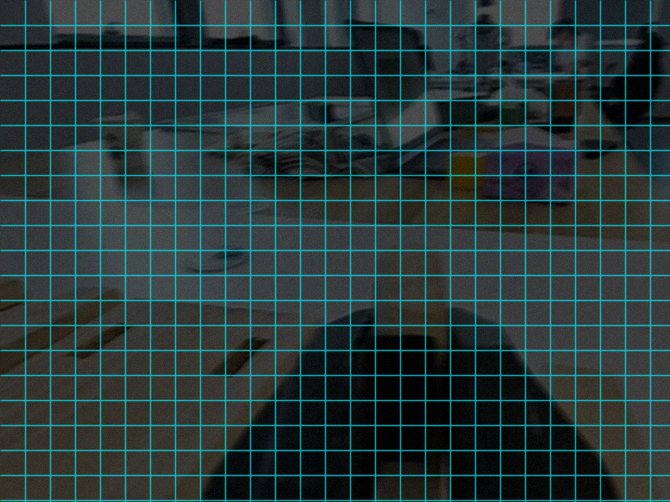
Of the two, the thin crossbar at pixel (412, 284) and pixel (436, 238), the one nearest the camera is the thin crossbar at pixel (412, 284).
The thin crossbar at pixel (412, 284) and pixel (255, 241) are 36.3 centimeters apart.
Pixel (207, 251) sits 43.1 centimeters from the camera.
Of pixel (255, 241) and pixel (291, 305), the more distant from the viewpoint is pixel (255, 241).
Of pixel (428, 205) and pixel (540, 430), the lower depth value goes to pixel (540, 430).
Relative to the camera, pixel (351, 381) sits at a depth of 6.9 centimeters.
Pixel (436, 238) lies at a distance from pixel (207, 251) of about 19.4 centimeters.
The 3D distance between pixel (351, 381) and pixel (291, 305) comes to 25.4 centimeters.
